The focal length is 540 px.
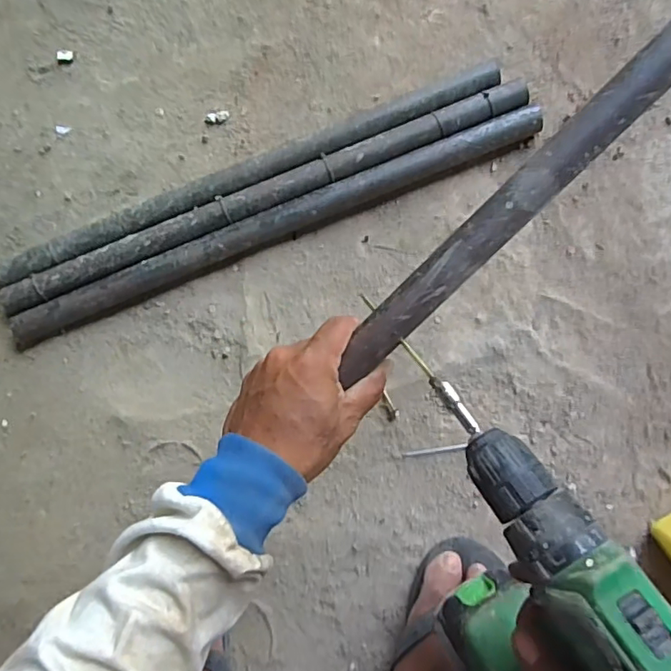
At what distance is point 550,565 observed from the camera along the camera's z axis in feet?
0.905

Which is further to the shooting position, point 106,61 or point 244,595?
point 106,61

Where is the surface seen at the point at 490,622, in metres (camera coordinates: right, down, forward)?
(0.113, 0.208, 0.395)

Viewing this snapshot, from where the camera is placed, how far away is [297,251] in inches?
23.18

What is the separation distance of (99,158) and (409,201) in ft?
1.172

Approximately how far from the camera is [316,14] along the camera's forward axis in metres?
0.607

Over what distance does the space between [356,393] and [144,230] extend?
1.082 ft

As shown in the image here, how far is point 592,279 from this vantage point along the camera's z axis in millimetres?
560

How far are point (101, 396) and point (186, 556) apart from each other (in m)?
0.327

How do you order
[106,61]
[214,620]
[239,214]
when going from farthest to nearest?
[106,61] → [239,214] → [214,620]

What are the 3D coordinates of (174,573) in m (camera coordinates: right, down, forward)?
(-0.091, 0.134, 0.304)

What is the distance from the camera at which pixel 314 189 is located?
1.849 feet

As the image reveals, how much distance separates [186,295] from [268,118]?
0.728ft

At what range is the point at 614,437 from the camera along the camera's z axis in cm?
54.4

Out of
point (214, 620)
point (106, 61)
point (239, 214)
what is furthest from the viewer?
point (106, 61)

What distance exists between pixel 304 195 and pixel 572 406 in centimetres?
35.2

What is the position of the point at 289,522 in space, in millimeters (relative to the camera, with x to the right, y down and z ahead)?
(-48, 192, 557)

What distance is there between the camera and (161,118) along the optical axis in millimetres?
618

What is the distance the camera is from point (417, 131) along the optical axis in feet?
1.839

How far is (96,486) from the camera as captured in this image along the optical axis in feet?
1.885

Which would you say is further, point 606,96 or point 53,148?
point 53,148

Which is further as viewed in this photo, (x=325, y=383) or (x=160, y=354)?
(x=160, y=354)

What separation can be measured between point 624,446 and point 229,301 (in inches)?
17.02
